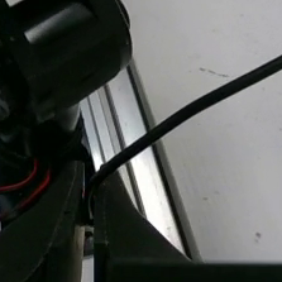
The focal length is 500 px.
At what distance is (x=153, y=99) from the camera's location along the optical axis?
0.399 m

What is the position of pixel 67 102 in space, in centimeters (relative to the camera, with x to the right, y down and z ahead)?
(-3.8, -2.0, 25.4)

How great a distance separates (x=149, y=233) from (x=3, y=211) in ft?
0.839

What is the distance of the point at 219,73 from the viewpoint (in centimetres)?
41.9

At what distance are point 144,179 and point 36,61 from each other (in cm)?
16.1

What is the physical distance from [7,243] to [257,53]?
38.3cm

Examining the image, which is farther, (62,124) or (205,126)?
(205,126)

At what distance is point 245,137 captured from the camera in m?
0.391

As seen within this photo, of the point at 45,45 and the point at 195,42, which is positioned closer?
the point at 45,45

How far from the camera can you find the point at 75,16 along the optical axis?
9.38 inches

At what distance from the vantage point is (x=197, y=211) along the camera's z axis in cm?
35.5

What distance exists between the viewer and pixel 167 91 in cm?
40.4

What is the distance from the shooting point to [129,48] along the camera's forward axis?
0.263m

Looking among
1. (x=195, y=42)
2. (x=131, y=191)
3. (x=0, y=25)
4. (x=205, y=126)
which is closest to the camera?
(x=0, y=25)

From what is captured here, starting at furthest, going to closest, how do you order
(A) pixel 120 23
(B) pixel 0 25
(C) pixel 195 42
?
(C) pixel 195 42 → (A) pixel 120 23 → (B) pixel 0 25

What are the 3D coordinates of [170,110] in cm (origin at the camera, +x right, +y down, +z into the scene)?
(2.3, -2.4, 39.5)

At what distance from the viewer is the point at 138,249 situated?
8.4 centimetres

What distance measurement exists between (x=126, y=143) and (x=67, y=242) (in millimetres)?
289

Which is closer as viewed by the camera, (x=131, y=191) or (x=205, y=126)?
(x=131, y=191)

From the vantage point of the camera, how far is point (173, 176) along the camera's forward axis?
14.40 inches

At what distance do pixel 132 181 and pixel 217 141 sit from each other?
74 millimetres

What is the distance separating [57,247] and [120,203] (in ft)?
0.091

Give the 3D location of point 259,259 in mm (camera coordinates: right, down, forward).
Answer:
(79, 79, 343)
